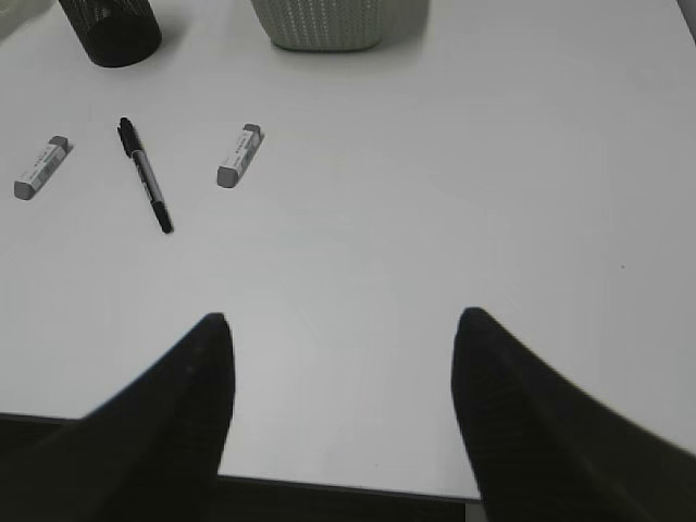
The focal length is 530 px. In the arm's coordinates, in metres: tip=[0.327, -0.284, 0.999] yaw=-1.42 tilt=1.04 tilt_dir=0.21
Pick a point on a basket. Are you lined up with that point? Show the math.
Basket: pixel (321, 22)
Spot straight below the gripper: (381, 512)
Offset right in the picture ~ -0.033 m
Offset up in the picture ~ 0.396 m
Picture right, in the arm's axes = (cos(yaw), sin(yaw)) = (cos(-1.42), sin(-1.42)) = (0.150, -0.989)
Picture up, in the arm's axes = (-sin(yaw), cos(yaw)) = (0.989, 0.150)
Move = offset right * picture right + offset up * picture up = -0.033 * (0.150, -0.989) + 0.396 * (0.989, 0.150) = (0.387, 0.092) m
New position = tip + move = (0.327, -0.284) + (0.387, 0.092) = (0.714, -0.192) m
Distance to move = sqrt(0.387**2 + 0.092**2) = 0.398 m
Lined up (within 0.02 m)? 0.398 >= 0.02, so no
